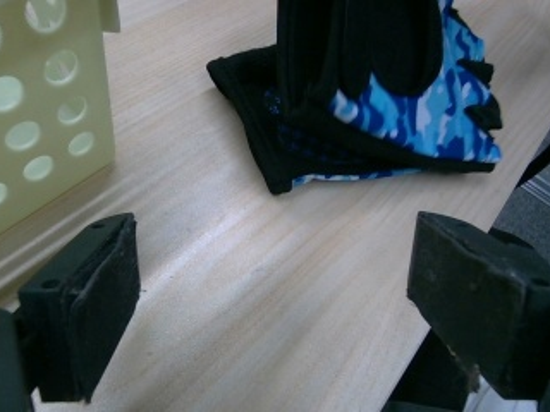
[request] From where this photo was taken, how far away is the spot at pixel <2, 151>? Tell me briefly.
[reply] That's 0.092 m.
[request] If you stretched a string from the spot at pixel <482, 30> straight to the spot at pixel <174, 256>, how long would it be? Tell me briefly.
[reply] About 0.254 m, straight-line.
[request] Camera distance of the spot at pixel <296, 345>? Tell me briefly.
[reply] The depth is 0.122 m.
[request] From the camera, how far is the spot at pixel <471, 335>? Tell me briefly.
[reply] Close to 0.078 m.
